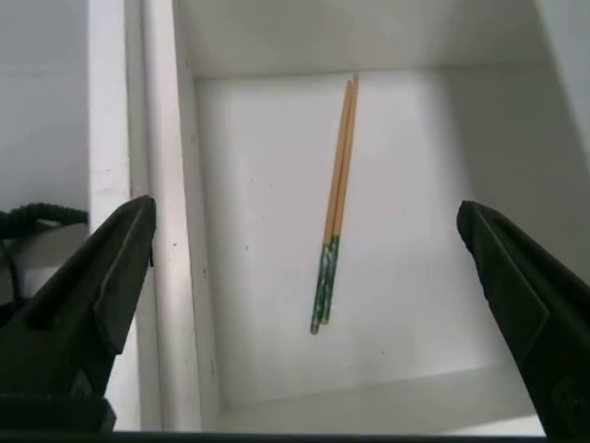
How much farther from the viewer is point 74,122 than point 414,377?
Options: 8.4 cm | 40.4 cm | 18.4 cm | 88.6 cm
40.4 cm
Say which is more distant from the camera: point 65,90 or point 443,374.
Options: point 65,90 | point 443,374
point 65,90
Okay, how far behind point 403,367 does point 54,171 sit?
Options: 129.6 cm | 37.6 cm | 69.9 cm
37.6 cm
